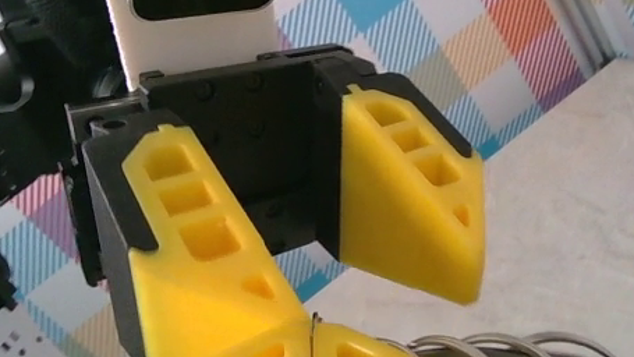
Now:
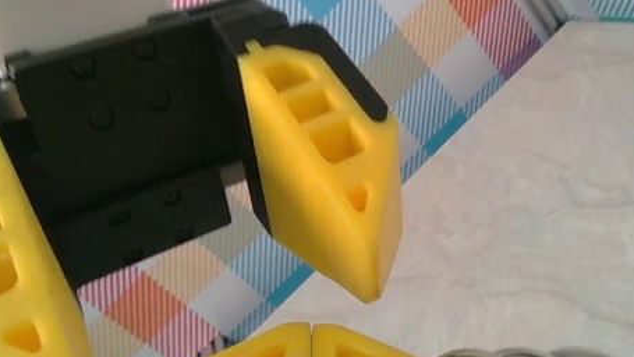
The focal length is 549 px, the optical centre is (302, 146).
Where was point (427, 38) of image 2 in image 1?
[468, 60]
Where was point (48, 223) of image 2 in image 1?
moved
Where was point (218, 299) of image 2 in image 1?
hidden
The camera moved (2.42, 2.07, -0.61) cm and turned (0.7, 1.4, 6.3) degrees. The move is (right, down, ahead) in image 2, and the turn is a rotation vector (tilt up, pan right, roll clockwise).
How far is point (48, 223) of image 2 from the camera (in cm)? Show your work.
Same point in image 1: it moved, so can't triangulate
Depth ~ 14.7 cm
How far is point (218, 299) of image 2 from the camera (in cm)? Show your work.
Same point in image 1: hidden, so can't triangulate
Depth ~ 85.1 cm
